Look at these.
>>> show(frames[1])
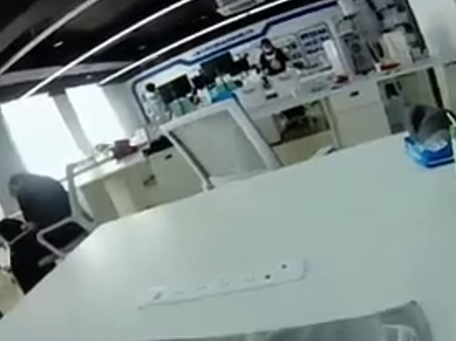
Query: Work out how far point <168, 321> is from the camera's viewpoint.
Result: 0.49 metres
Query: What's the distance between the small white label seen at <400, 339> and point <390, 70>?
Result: 2.75 metres
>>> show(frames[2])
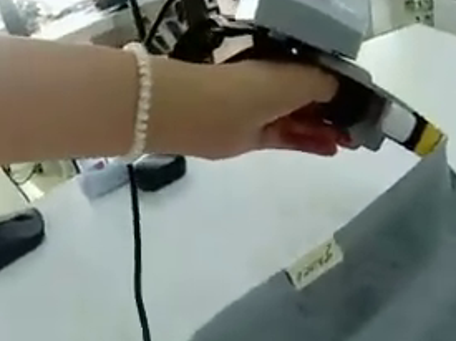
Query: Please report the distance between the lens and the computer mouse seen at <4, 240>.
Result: 0.29 metres
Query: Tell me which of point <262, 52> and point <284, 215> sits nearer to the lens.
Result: point <262, 52>
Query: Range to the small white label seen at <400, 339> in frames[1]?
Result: 0.31 metres
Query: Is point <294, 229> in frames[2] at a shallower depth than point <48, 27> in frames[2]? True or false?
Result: true
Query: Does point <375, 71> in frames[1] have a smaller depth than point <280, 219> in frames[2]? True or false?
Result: false
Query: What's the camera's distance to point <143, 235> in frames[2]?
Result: 0.31 metres
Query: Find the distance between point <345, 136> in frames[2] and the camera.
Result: 0.24 metres
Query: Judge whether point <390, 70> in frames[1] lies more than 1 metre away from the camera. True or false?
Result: true
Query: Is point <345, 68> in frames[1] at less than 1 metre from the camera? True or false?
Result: false
